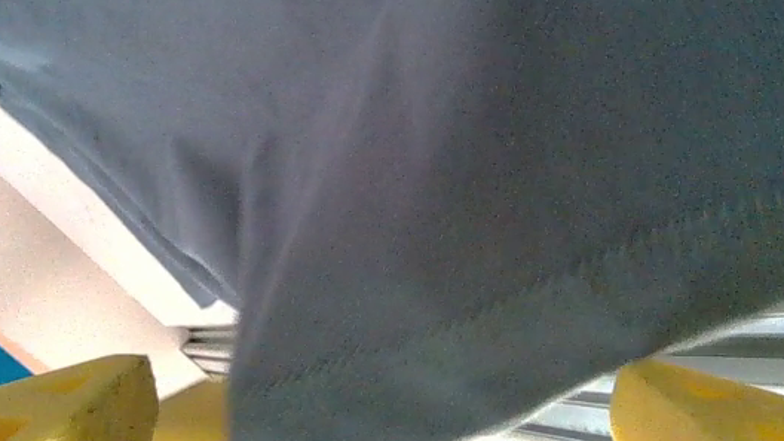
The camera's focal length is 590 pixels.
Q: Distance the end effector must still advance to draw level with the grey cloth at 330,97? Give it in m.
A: 0.093 m
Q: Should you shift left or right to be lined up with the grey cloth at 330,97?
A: left
